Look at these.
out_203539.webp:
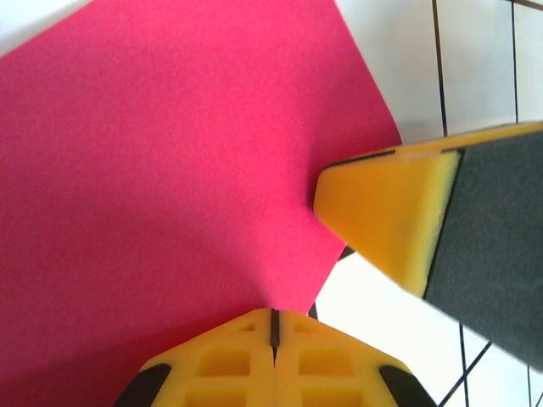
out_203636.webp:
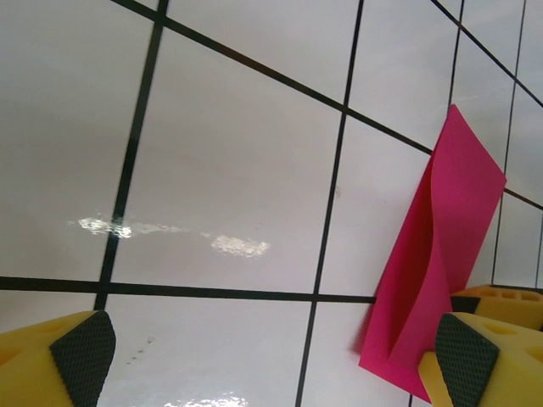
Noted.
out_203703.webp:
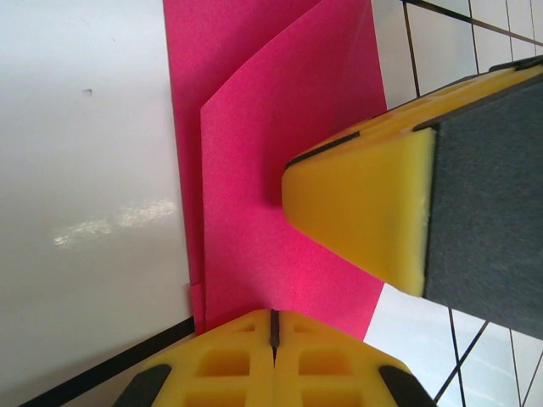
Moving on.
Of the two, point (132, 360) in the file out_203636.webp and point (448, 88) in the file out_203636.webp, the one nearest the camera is point (132, 360) in the file out_203636.webp.
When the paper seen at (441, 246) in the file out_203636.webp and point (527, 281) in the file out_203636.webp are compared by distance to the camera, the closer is the paper seen at (441, 246) in the file out_203636.webp.
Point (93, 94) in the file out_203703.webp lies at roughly 7.0 centimeters from the camera.
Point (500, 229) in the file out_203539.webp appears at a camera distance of 7.1 centimeters.
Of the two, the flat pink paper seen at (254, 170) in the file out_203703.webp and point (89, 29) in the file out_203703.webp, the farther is the flat pink paper seen at (254, 170) in the file out_203703.webp.
